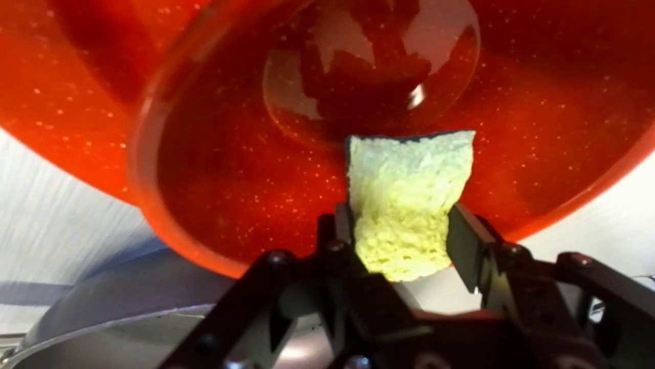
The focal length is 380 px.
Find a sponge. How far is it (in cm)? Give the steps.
Location: (411, 179)
Edges: (410, 138), (417, 279)
Span in pixels = √((417 - 410)² + (279 - 138)²) = 141 px
Physical span ≈ 6.3 cm
Distance from the camera = focal length × physical span / span in pixels = 380 × 6.3 / 141 = 17.0 cm
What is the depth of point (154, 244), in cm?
23.4
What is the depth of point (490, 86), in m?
0.174
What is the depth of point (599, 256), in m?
0.420
